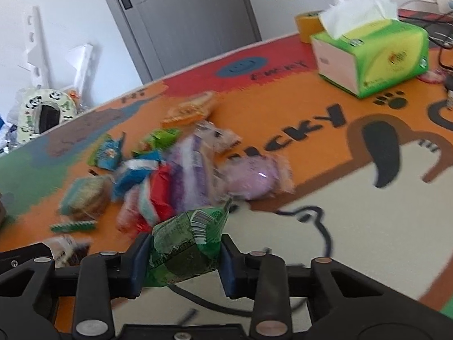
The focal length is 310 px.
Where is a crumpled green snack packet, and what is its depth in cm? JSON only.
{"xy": [186, 251], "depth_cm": 12.0}
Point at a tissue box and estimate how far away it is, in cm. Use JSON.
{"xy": [375, 57], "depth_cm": 26.5}
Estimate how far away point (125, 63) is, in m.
1.897
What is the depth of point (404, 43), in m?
0.258
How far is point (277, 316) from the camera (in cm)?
6.1
